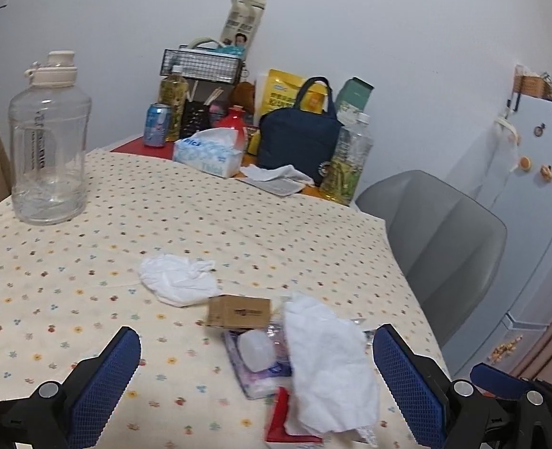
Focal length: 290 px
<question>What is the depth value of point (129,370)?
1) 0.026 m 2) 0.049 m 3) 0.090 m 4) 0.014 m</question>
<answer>3) 0.090 m</answer>
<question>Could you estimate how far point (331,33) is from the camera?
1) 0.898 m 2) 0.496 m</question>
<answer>1) 0.898 m</answer>
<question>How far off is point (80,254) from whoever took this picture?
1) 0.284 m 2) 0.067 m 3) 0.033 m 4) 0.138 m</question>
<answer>1) 0.284 m</answer>
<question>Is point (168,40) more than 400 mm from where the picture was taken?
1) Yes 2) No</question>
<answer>1) Yes</answer>
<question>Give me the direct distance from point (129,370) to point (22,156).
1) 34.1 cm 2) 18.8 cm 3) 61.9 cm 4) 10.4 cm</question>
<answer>1) 34.1 cm</answer>
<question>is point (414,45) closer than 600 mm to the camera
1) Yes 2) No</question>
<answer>2) No</answer>
